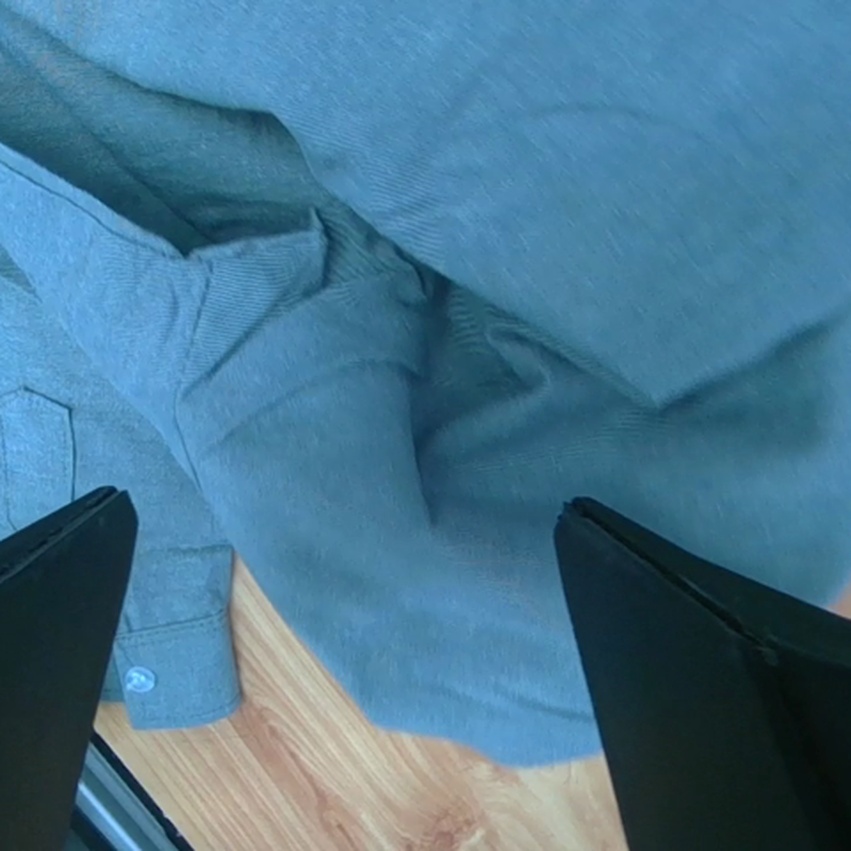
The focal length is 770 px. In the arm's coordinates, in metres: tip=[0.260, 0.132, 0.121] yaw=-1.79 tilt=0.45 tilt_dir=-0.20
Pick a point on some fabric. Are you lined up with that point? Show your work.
Fabric: at (406, 273)
Going straight down, the gripper lands at: (346, 444)
Gap right in the image ~ 0.015 m
Gap up in the image ~ 0.030 m
Image right, in the arm's axes = (cos(yaw), sin(yaw)) = (cos(-1.79), sin(-1.79)) = (-0.217, -0.976)
Image up, in the arm's axes = (-sin(yaw), cos(yaw)) = (0.976, -0.217)
Move = gap right * image right + gap up * image up = 0.015 * (-0.217, -0.976) + 0.030 * (0.976, -0.217) = (0.026, -0.021) m
New position = tip + move = (0.260, 0.132) + (0.026, -0.021) = (0.286, 0.111) m
Length of the move = sqrt(0.026**2 + (-0.021)**2) = 0.033 m
Lined up (within 0.02 m)? 0.033 >= 0.02, so no
